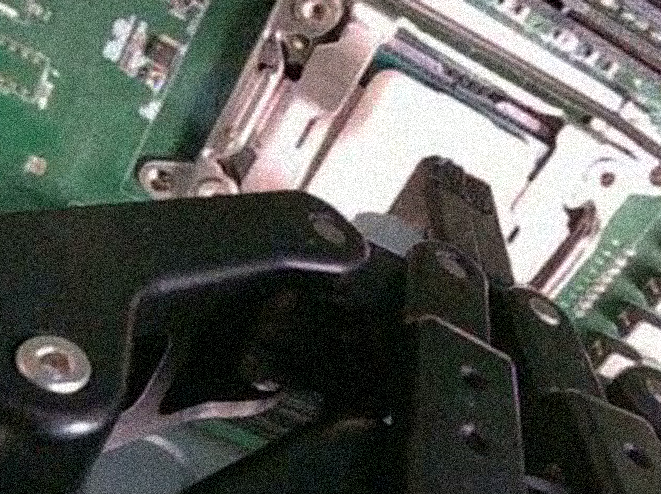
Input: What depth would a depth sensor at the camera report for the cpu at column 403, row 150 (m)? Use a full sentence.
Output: The z-distance from the camera to the cpu at column 403, row 150 is 0.170 metres.
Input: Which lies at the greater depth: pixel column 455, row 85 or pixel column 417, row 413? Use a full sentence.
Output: Given pixel column 455, row 85 and pixel column 417, row 413, the farther one from the lens is pixel column 455, row 85.
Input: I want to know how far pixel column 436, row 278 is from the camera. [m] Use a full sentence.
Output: The range from the camera to pixel column 436, row 278 is 0.118 metres.
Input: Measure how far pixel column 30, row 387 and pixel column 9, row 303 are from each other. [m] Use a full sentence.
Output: The direct distance between pixel column 30, row 387 and pixel column 9, row 303 works out to 0.011 metres.
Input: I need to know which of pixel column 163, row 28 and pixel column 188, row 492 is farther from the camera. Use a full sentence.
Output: Between pixel column 163, row 28 and pixel column 188, row 492, the object deeper in the scene is pixel column 163, row 28.
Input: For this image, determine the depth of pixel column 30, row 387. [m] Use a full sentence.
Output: The estimated depth of pixel column 30, row 387 from the camera is 0.071 metres.
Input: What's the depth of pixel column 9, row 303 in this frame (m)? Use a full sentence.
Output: From the viewpoint of this photo, pixel column 9, row 303 is 0.079 metres away.
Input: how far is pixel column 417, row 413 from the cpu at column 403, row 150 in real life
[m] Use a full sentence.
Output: The distance separating the cpu at column 403, row 150 and pixel column 417, row 413 is roughly 0.094 metres.
